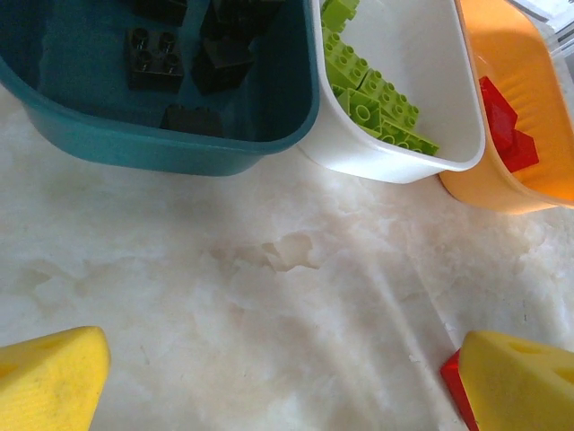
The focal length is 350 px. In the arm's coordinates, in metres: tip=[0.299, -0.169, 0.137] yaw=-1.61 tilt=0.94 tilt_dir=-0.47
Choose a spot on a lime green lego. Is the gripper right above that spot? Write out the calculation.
Lime green lego: pixel (337, 15)
Where the gripper would land: (174, 350)
Error right in the image ~ 0.104 m
Error up in the image ~ 0.280 m
Image right, in the arm's axes = (cos(yaw), sin(yaw)) = (cos(-1.61), sin(-1.61)) = (-0.039, -0.999)
Image up, in the arm's axes = (-sin(yaw), cos(yaw)) = (0.999, -0.039)
Move = error right * image right + error up * image up = 0.104 * (-0.039, -0.999) + 0.280 * (0.999, -0.039) = (0.276, -0.115) m
Goal = tip + move = (0.299, -0.169) + (0.276, -0.115) = (0.575, -0.284) m
Distance to move = sqrt(0.276**2 + (-0.115)**2) = 0.299 m
Lined up (within 0.02 m)? 0.299 >= 0.02, so no
